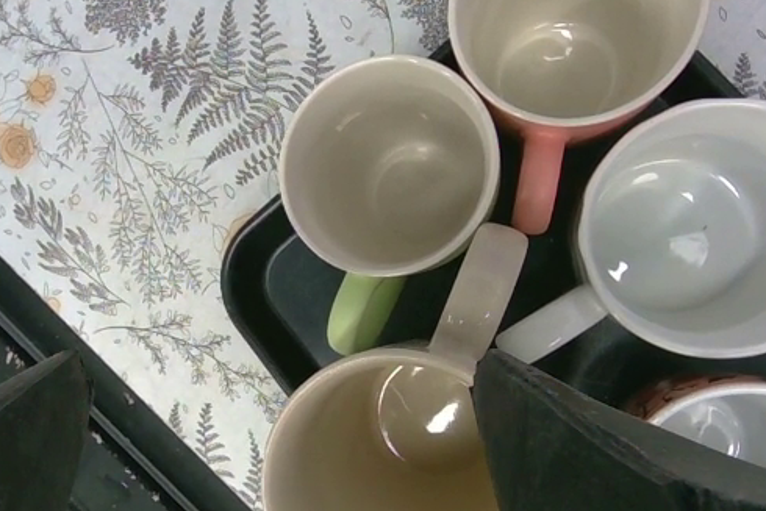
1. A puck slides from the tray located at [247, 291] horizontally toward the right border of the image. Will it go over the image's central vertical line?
yes
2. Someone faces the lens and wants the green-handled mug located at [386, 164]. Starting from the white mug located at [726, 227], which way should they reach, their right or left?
right
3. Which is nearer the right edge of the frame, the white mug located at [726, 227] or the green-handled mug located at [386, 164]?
the white mug
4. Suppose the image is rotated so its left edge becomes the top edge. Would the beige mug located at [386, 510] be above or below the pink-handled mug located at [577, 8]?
above
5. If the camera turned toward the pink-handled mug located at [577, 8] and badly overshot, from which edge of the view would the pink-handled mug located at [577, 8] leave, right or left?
left
